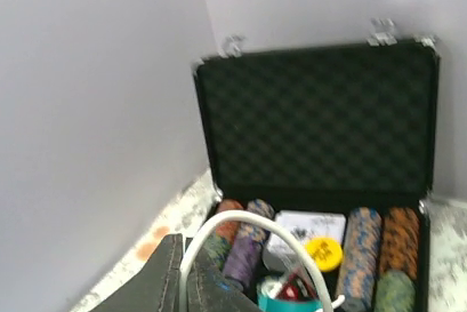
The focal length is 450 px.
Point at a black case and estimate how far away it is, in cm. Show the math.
Position in the image: (325, 129)
Endpoints: (211, 170), (431, 180)
Size in pixels = sqrt((431 - 211)^2 + (180 - 170)^2) = 220 px
Actual size: about 29.7 cm
Depth = focal length * actual size / size in pixels = 450 * 29.7 / 220 = 60.8 cm
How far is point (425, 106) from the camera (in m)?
0.518
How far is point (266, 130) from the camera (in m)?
0.615
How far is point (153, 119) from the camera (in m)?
0.706
